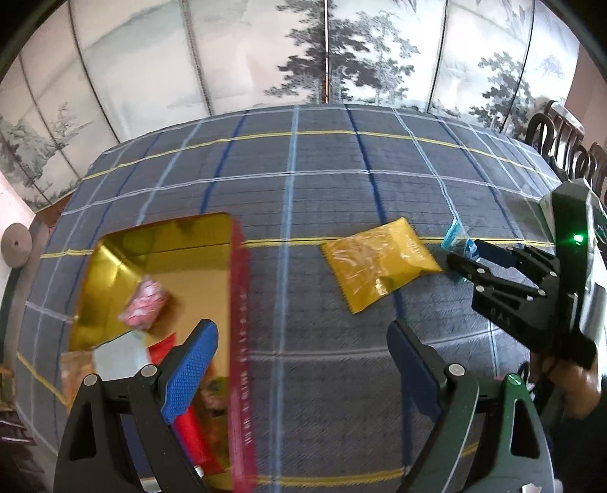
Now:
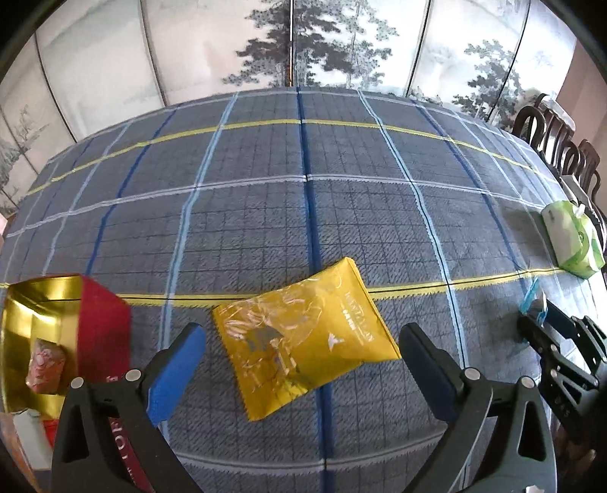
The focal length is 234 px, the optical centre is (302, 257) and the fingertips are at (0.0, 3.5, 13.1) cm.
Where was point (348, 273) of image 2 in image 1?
[405, 225]
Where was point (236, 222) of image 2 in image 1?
[327, 196]
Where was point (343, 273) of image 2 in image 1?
[402, 224]
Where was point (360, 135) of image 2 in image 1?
[399, 144]
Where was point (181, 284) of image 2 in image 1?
[294, 231]
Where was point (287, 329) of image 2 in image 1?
[377, 250]
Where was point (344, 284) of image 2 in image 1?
[404, 230]
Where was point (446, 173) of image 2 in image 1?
[462, 172]
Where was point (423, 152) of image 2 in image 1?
[444, 157]
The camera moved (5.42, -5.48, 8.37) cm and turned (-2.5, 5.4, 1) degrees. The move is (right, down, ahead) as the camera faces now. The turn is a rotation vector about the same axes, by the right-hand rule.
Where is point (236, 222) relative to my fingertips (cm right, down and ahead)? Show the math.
Match in image 1: (327, 196)
Lens distortion: small
Corrected for the turn = (327, 196) rotated by (2.5, -5.4, -1) degrees = (304, 185)
Shift in x = 304 − 236 = 68 px
Pixels from centre = 304 − 302 = 2 px
Depth = (focal length × move right − pixels from centre × move ahead) ÷ shift = (234 × 5.42 − 2 × 8.37) ÷ 68 = (1268.28 − 16.74) ÷ 68 = 1251.54 ÷ 68 = 18.4 cm
Right of the camera ≈ -5.4 cm
Down from the camera ≈ -2.9 cm
Offset = (right, down, depth) − fingertips = (-5.4, -2.9, 18.4) − (0.0, 3.5, 13.1) = (-5.4, -6.4, 5.3) cm
Between the fingers? no
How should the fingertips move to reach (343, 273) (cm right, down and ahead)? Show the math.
Match in image 1: (402, 224)
Lens distortion: small
Corrected for the turn = (402, 224) rotated by (2.5, -5.4, -1) degrees = (377, 213)
Shift in y = 213 − 273 = -60 px
Pixels from centre = 213 − 257 = -44 px
Depth = (focal length × move down − pixels from centre × move ahead) ÷ shift = (234 × (-5.48) − (-44) × 8.37) ÷ (-60) = (-1282.32 − (-368.28)) ÷ (-60) = -914.04 ÷ (-60) = 15.2 cm
Right of the camera = (x − centre x) × depth ÷ focal length = (343 − 302) × 15.2 ÷ 234 = 2.7 cm
Down from the camera = (y − centre y) × depth ÷ focal length = (273 − 257) × 15.2 ÷ 234 = 1.0 cm
Offset = (right, down, depth) − fingertips = (2.7, 1.0, 15.2) − (0.0, 3.5, 13.1) = (2.7, -2.5, 2.1) cm
Between the fingers? no
